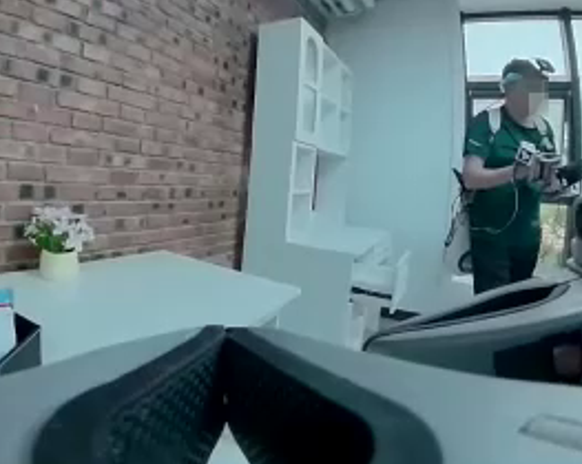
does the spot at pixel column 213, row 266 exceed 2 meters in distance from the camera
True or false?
false
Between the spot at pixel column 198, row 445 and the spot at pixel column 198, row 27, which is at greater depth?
spot at pixel column 198, row 27
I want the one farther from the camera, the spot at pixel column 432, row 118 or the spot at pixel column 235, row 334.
spot at pixel column 432, row 118
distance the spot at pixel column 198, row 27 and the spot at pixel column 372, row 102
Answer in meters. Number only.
1.71
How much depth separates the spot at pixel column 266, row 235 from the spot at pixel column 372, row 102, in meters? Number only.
0.89
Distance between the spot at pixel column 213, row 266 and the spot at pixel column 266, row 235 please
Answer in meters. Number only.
0.55
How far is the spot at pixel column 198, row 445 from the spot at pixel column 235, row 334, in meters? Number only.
0.04
